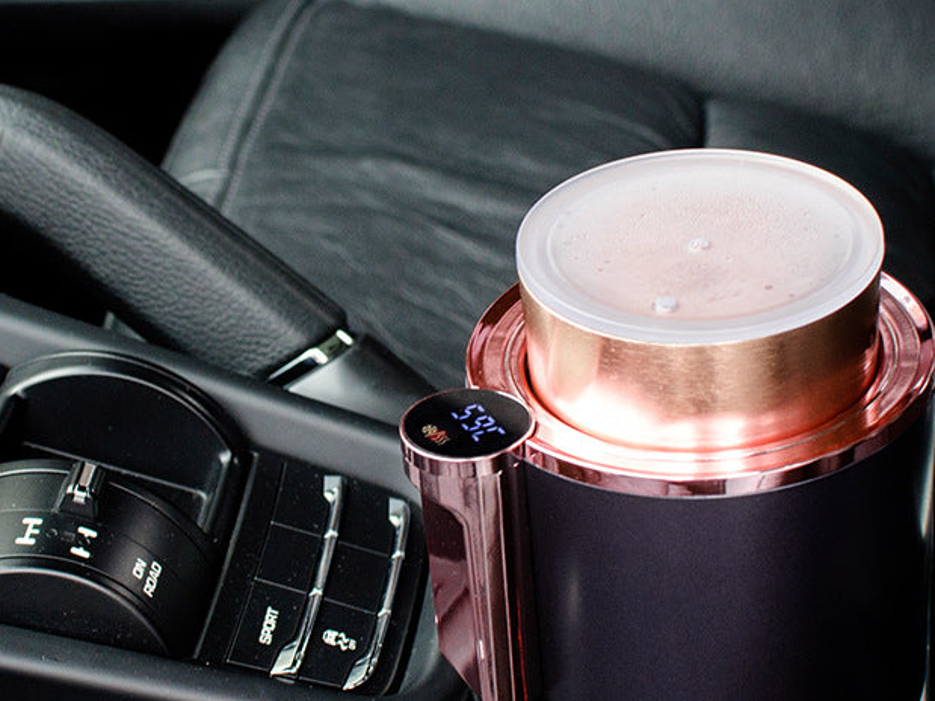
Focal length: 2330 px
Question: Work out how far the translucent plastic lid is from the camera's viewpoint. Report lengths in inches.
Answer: about 18.3 in

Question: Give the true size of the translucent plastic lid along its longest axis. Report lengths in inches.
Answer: about 2.9 in

